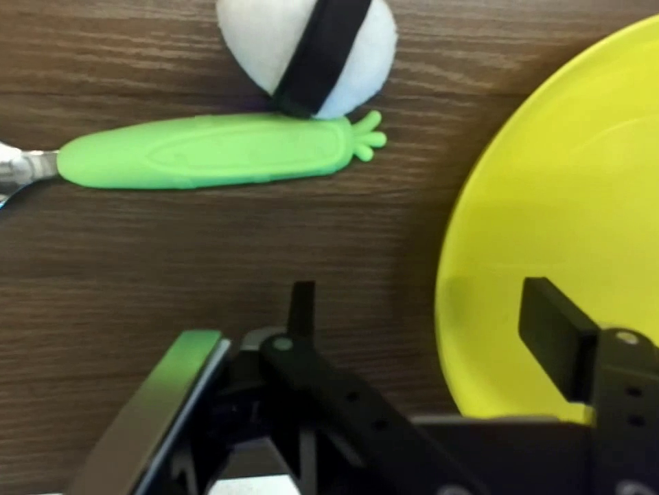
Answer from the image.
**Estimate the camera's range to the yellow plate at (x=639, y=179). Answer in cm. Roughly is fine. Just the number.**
19

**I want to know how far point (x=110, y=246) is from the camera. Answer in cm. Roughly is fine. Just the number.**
17

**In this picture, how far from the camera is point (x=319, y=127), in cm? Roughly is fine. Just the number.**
15

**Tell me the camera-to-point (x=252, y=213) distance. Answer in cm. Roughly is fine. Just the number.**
17

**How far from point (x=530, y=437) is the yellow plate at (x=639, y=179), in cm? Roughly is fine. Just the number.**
14

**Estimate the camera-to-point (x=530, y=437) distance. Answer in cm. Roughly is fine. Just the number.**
9

